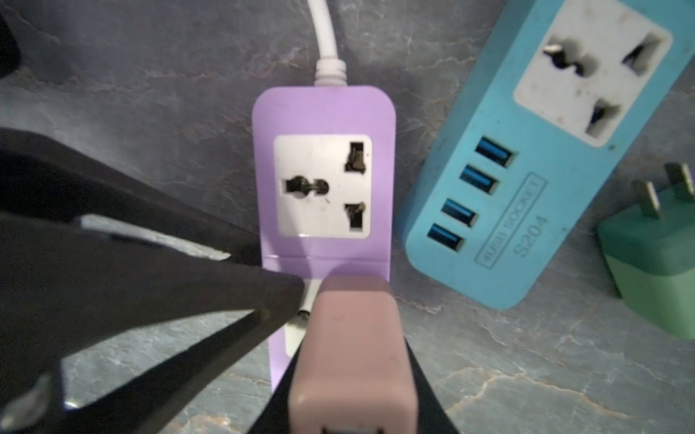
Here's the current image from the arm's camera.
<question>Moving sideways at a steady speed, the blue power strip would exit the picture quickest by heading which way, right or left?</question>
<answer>Right</answer>
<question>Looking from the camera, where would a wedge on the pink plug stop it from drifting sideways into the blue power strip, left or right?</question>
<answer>Right</answer>
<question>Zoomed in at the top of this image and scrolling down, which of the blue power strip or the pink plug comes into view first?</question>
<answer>The blue power strip</answer>
